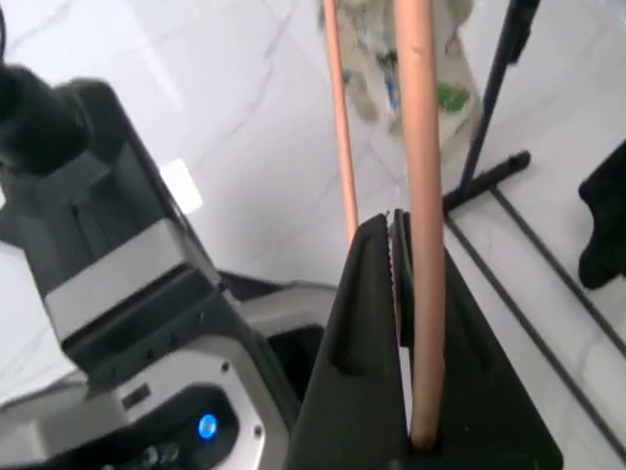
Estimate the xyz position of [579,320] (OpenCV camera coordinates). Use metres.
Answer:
(0.590, 0.189, 1.005)

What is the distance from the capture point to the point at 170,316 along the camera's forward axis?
45.6cm

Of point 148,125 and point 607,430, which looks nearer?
point 607,430

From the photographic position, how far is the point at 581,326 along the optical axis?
3.281ft

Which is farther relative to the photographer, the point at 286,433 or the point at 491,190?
the point at 491,190

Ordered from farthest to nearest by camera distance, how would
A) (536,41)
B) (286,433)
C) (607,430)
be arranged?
(536,41) → (607,430) → (286,433)

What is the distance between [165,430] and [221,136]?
1.003 metres

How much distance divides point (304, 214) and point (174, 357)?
2.611ft

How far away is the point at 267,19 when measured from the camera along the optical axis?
4.836 ft

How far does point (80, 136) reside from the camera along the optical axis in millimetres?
495

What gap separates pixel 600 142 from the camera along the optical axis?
1.169 metres

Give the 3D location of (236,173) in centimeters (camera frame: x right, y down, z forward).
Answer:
(-19.7, -16.2, 126.8)

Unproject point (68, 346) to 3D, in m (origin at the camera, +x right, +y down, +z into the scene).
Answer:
(-0.219, 0.101, 0.445)

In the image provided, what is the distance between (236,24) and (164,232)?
1.209 metres

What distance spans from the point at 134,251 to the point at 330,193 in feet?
2.614

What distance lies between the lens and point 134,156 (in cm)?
50.2

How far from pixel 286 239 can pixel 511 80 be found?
76.1 centimetres

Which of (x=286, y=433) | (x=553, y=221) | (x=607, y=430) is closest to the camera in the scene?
(x=286, y=433)

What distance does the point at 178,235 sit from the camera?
459mm

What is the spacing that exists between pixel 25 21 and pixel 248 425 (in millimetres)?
1663

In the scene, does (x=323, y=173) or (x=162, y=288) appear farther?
(x=323, y=173)

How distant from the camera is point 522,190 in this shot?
114.7 cm

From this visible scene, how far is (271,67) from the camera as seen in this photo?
1399mm
